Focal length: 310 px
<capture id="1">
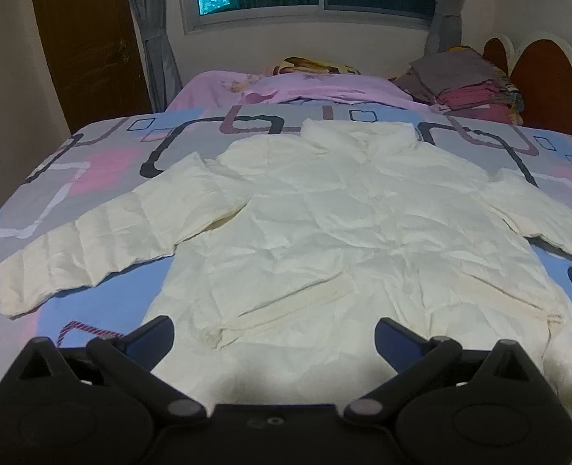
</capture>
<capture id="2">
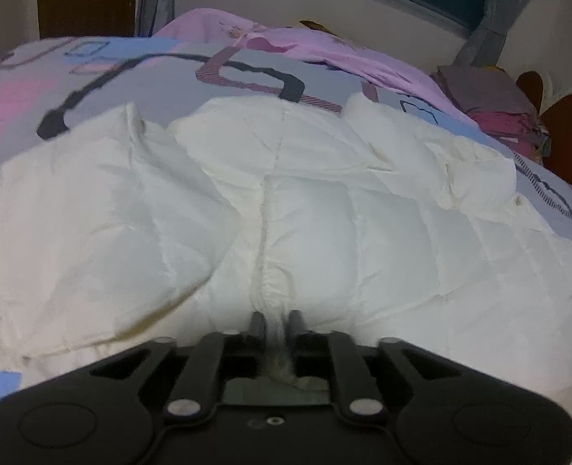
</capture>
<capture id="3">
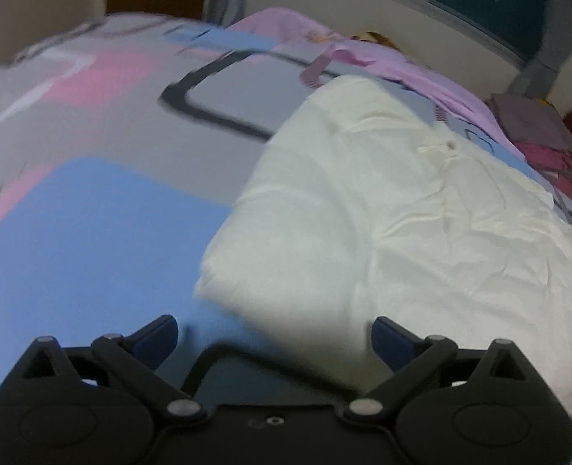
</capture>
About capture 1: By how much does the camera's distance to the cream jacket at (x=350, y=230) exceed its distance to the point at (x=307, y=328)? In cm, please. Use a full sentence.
The distance from the camera to the cream jacket at (x=350, y=230) minus the distance to the point at (x=307, y=328) comes out to 10.8 cm.
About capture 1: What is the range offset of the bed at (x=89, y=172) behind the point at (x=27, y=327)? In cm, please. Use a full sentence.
Along the viewing axis, the bed at (x=89, y=172) lies beyond the point at (x=27, y=327) by 26.7 cm.
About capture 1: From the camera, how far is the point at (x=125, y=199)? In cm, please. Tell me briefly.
The point at (x=125, y=199) is at a depth of 45.6 cm.
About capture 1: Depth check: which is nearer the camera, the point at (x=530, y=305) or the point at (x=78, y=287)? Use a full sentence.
Weighing the point at (x=530, y=305) against the point at (x=78, y=287) for camera distance, the nearer is the point at (x=530, y=305).
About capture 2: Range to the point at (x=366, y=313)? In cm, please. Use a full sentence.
The camera is separated from the point at (x=366, y=313) by 15.2 cm.
